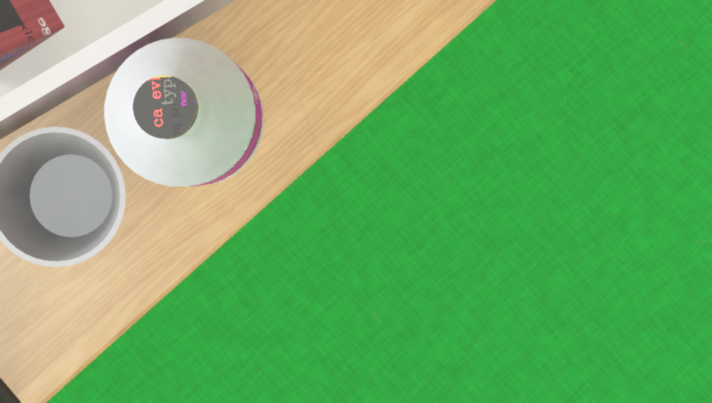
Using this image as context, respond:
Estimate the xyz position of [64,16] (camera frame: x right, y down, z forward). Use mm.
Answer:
(-167, -106, 1712)

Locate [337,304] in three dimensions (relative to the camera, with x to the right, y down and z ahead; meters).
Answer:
(-0.017, 0.091, 2.644)

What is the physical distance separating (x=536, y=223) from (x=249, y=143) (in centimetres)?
109.2

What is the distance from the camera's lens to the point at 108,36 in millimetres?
1595

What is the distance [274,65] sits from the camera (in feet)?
5.63

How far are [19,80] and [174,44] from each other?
21.6 cm

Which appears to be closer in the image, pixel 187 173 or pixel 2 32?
pixel 187 173

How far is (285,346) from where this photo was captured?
2.65m

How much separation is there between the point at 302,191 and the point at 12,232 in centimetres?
101.2

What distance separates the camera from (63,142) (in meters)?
1.66

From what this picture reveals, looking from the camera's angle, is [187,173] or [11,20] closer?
[187,173]

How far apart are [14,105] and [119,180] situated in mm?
73

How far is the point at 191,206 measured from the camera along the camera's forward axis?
1716 mm

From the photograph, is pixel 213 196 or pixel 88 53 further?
pixel 213 196

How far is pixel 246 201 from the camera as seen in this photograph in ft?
5.63

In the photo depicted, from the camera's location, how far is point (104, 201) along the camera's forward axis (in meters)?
1.71

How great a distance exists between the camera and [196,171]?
151.5 cm
